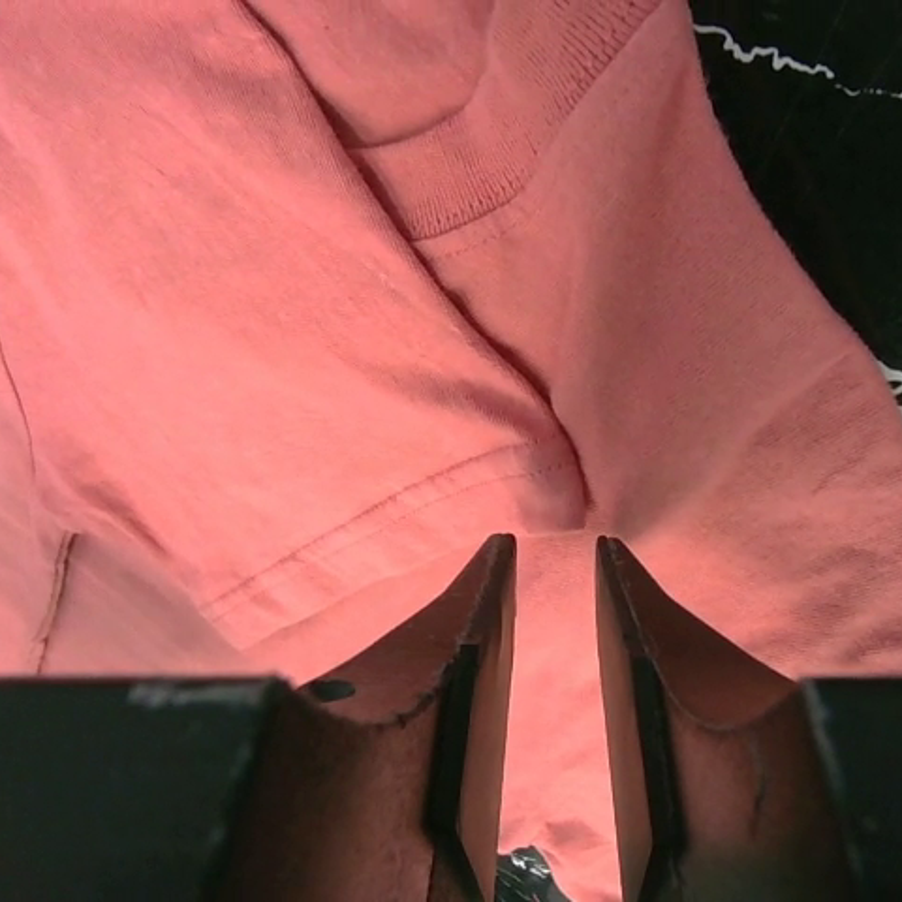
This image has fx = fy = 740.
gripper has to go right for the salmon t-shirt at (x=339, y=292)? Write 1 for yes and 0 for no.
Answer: 0
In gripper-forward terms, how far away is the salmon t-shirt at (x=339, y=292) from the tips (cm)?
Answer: 5.0
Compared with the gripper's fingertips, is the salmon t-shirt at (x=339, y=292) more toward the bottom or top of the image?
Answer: top
